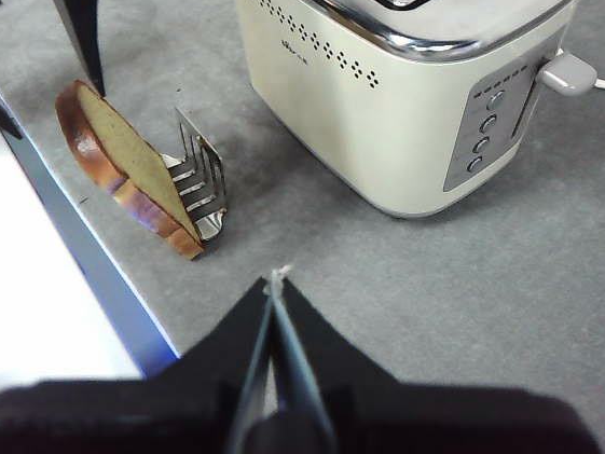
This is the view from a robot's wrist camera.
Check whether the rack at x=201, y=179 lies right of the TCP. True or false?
False

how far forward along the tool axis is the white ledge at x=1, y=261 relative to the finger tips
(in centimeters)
About 25.4 centimeters along the axis.

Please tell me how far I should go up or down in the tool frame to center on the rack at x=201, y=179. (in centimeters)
The TCP, moving up or down in the gripper frame to center on the rack at x=201, y=179, needs to go 7.6 centimeters down.

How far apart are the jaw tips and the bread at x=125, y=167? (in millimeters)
209 millimeters away.

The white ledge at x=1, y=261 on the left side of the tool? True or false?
True

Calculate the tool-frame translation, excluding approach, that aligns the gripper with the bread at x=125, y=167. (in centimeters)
The sideways and vertical offset from the gripper's axis to the bread at x=125, y=167 is 9.8 centimeters left and 2.5 centimeters down.

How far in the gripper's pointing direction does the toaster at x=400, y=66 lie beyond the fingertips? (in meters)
Something like 0.163 meters.

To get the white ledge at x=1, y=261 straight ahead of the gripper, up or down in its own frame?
To aim directly at the white ledge at x=1, y=261, the end effector must shift, in its own frame, down.

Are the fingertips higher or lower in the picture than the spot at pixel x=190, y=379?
In the picture, the fingertips appear higher than the spot at pixel x=190, y=379.

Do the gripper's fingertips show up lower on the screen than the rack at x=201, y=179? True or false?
True.

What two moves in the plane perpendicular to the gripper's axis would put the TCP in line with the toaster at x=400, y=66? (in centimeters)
The sideways and vertical offset from the gripper's axis to the toaster at x=400, y=66 is 6.8 centimeters right and 4.0 centimeters up.

